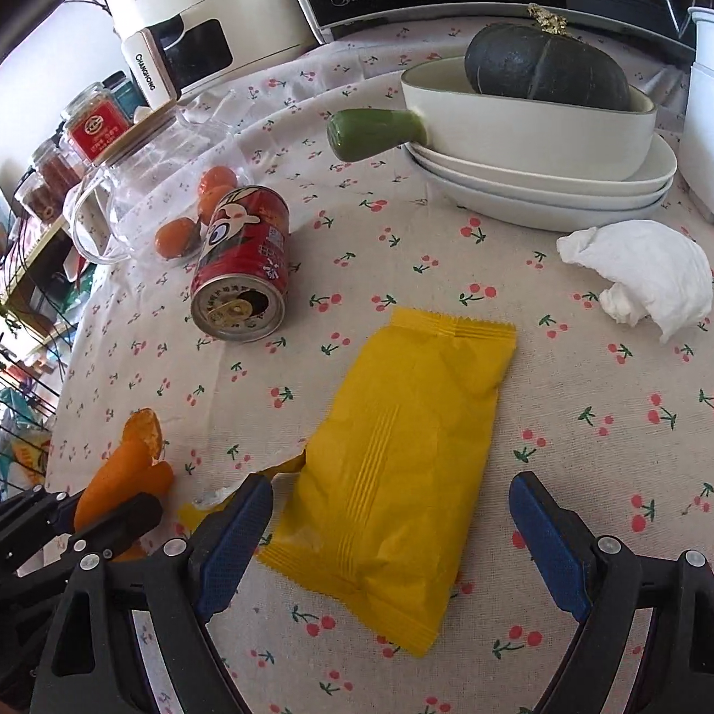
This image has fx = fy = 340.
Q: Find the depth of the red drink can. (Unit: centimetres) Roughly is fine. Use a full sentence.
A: The camera is separated from the red drink can by 14 cm.
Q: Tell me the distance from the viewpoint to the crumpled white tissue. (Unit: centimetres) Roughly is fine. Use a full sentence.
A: The range from the camera to the crumpled white tissue is 10 cm.
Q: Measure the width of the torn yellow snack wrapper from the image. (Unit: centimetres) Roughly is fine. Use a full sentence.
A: The estimated width of the torn yellow snack wrapper is 6 cm.
